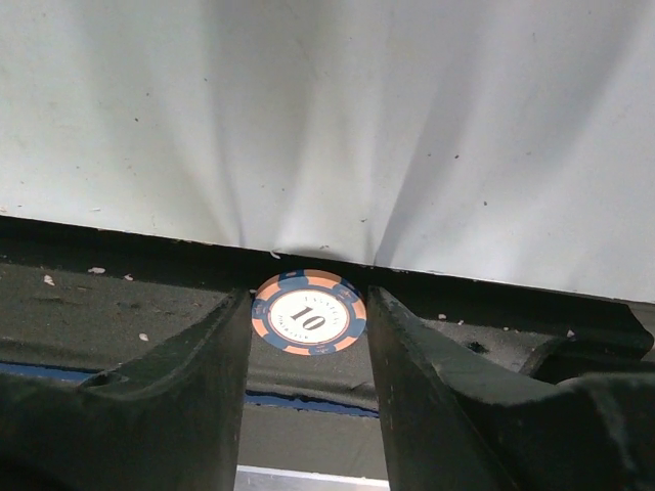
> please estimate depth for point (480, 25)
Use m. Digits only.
0.099
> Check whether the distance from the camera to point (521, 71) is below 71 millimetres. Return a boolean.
False
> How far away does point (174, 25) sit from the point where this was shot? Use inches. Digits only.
3.9
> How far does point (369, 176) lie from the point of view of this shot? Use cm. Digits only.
12.4
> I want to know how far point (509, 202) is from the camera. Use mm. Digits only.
128
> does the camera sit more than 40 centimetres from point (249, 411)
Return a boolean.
False
